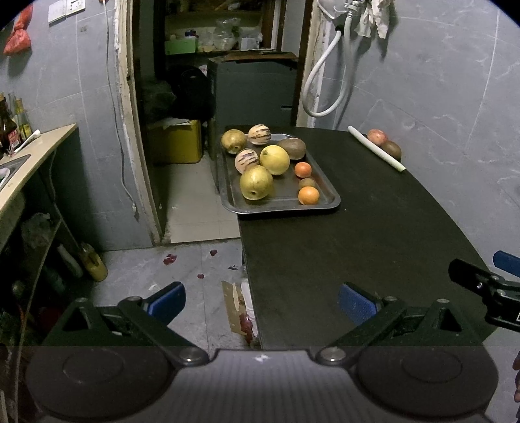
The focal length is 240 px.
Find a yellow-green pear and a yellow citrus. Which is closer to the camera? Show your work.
Yellow-green pear: pixel (256, 182), depth ≈ 37.2 cm
Yellow citrus: pixel (275, 159), depth ≈ 43.0 cm
Compare the depths: 37.2 < 43.0
Answer: yellow-green pear
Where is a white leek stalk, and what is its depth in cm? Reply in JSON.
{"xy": [377, 148], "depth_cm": 59.8}
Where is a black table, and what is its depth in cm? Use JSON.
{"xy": [373, 244], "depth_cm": 35.7}
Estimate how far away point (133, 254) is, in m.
1.175
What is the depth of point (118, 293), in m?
1.000
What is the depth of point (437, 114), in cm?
43.3
